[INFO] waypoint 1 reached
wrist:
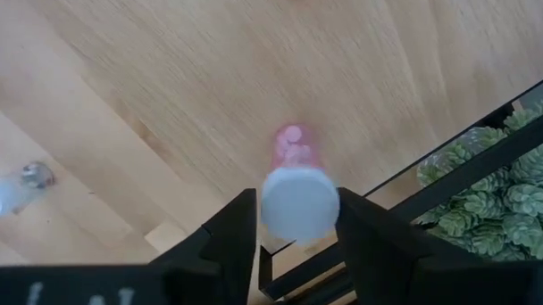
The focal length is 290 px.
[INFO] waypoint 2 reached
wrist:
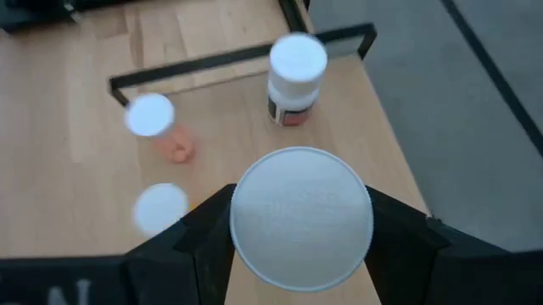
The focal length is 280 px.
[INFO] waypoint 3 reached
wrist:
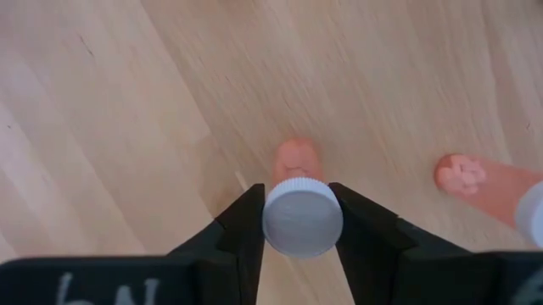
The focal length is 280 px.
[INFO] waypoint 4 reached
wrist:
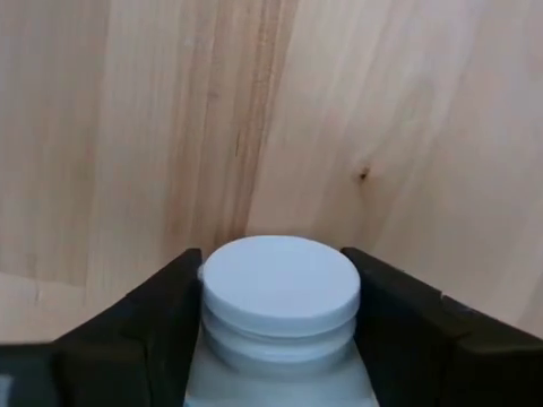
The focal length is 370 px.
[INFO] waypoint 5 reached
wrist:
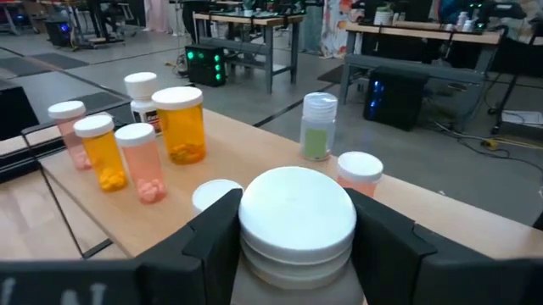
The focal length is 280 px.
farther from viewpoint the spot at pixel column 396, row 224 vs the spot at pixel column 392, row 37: spot at pixel column 392, row 37
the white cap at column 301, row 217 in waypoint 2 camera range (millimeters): 88
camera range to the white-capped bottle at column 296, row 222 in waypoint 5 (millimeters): 78
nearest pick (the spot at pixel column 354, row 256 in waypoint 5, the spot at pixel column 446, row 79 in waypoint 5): spot at pixel column 354, row 256 in waypoint 5
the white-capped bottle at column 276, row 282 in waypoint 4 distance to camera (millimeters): 84
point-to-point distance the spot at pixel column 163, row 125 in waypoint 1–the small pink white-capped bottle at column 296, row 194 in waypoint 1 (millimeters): 247
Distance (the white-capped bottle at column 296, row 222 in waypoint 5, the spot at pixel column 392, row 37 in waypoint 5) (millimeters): 2988
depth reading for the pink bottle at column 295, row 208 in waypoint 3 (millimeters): 83
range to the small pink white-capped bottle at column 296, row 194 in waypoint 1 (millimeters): 94
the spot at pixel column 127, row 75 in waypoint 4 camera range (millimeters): 92
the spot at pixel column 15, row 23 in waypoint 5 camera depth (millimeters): 4614
